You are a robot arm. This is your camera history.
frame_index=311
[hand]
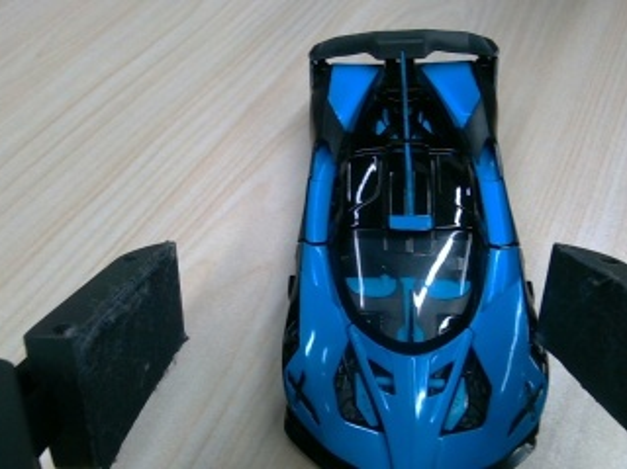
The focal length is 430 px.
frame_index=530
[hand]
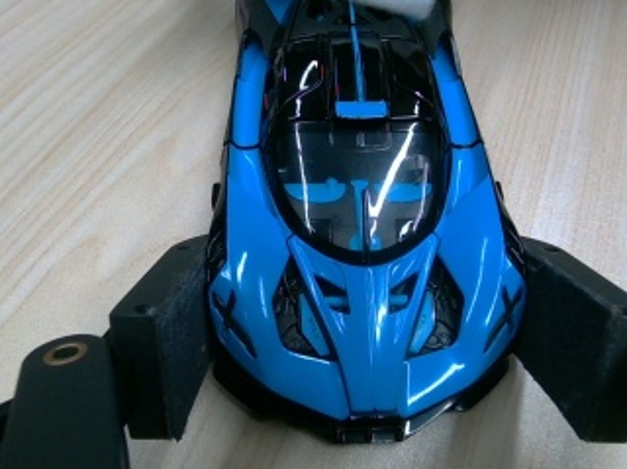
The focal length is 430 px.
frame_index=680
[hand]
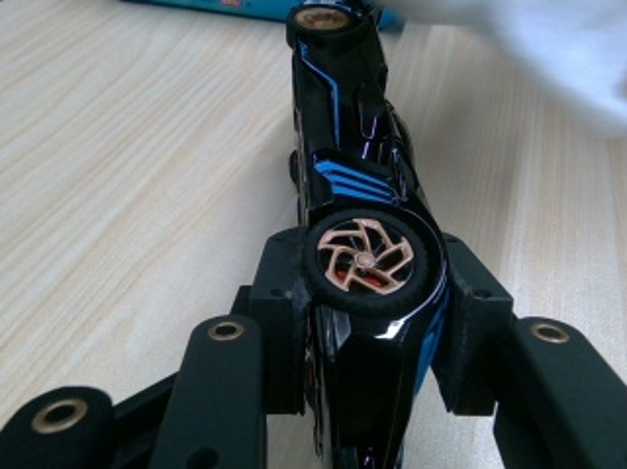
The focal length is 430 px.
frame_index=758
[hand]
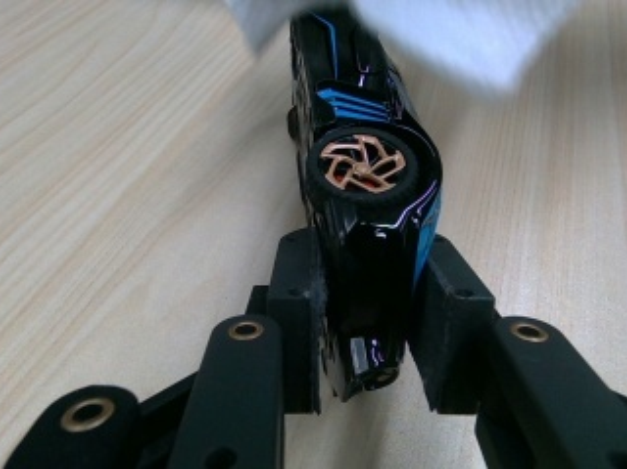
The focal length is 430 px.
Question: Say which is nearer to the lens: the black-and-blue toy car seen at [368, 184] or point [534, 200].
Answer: black-and-blue toy car seen at [368, 184]

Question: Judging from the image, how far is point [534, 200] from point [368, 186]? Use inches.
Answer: 4.6

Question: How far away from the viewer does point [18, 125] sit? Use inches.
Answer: 7.7

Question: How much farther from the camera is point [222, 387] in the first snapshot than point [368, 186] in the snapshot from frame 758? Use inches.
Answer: 2.3

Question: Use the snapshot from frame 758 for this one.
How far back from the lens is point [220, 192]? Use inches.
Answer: 6.6

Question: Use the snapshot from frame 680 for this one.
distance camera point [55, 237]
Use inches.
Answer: 6.5

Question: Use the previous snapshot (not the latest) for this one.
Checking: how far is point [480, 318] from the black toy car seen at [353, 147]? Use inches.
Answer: 1.8

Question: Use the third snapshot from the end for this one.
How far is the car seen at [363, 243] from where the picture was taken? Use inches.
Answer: 3.1

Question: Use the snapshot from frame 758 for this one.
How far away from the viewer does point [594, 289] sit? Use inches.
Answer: 5.4

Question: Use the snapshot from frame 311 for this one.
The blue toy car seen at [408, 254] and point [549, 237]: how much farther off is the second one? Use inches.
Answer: 1.0

